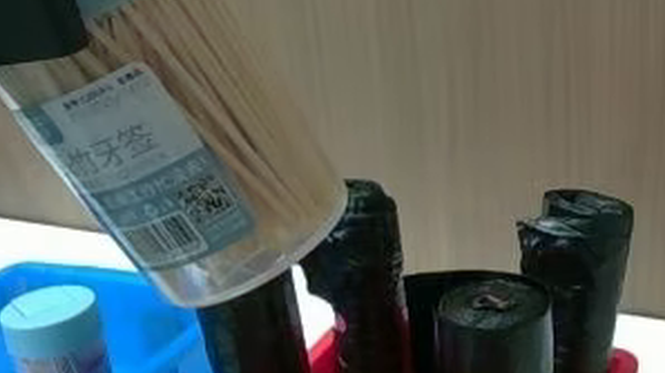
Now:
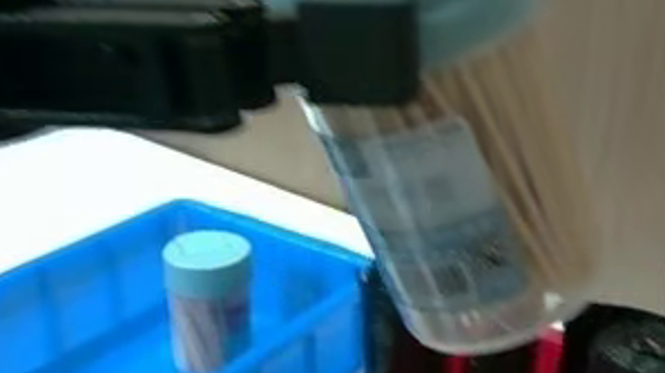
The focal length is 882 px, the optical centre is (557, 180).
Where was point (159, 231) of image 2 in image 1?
out of view
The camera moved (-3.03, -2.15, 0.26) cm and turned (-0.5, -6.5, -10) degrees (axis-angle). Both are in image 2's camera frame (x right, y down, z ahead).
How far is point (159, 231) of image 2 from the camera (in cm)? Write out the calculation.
Same point in image 1: out of view, so can't triangulate
Depth by eye ≈ 59.5 cm
